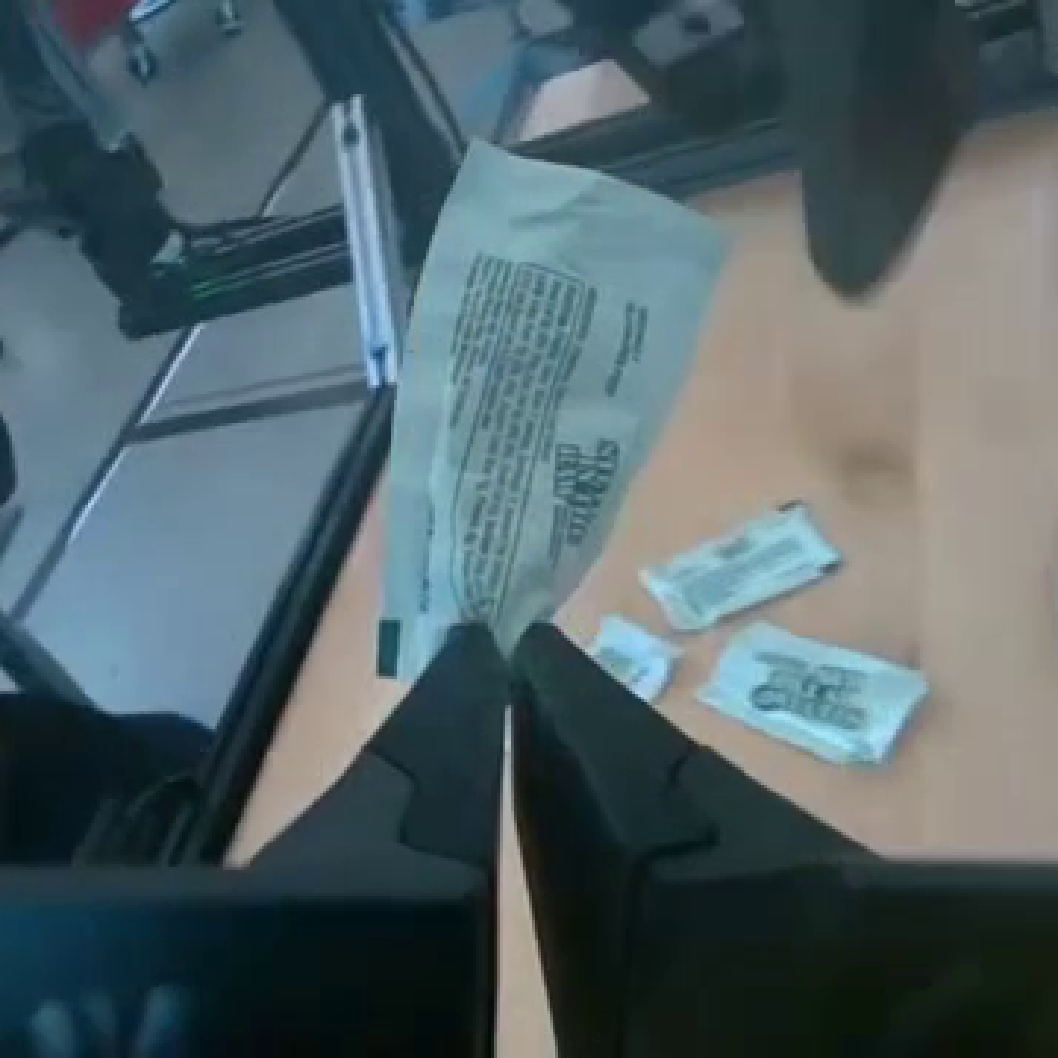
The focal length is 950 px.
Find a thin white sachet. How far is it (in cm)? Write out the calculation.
Pixel: (756, 562)
Edge pixels: (660, 603), (819, 535)
Span in the image = sqrt((819 - 660)^2 + (603 - 535)^2) = 173 px
True span ≈ 5.9 cm
Distance from the camera = focal length * true span / span in the image = 950 * 5.9 / 173 = 32.4 cm
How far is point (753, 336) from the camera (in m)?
0.41
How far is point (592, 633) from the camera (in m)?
0.35
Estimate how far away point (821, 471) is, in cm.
34.3
